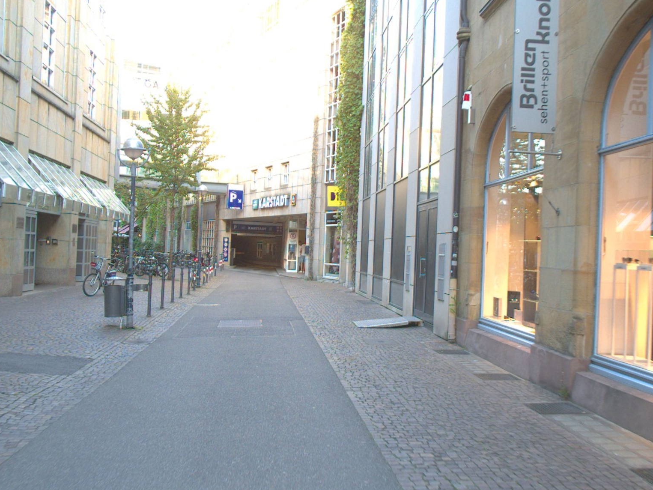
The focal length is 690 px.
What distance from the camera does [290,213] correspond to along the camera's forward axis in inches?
1471

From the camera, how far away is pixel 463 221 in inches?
465

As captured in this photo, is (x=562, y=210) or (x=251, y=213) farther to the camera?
(x=251, y=213)

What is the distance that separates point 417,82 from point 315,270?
1986cm

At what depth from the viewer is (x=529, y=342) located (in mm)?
9156

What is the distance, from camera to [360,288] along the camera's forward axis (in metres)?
23.9

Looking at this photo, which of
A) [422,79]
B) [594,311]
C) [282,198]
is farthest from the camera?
[282,198]

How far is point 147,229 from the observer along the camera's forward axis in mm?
66795

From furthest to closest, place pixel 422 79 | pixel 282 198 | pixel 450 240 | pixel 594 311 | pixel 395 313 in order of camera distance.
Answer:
1. pixel 282 198
2. pixel 395 313
3. pixel 422 79
4. pixel 450 240
5. pixel 594 311

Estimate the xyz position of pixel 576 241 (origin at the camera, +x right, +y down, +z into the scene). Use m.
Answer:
(2.68, -0.04, 7.49)

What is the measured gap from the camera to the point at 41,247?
75.8ft

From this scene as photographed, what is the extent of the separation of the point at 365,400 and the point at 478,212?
5.14 m

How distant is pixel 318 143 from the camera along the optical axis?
34.7 m

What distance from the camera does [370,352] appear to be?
10.5m

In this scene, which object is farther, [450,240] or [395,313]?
[395,313]

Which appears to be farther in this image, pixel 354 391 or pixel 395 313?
pixel 395 313

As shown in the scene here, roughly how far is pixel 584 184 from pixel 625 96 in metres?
1.02

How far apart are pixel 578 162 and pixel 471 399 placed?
2.65m

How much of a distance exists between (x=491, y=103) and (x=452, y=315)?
3389 millimetres

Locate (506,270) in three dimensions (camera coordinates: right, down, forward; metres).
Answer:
(2.92, 0.39, 11.33)

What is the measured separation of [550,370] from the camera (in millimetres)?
7914

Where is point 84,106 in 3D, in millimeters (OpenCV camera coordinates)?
(-8896, -4867, 25103)

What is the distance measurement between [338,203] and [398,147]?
11.0 meters
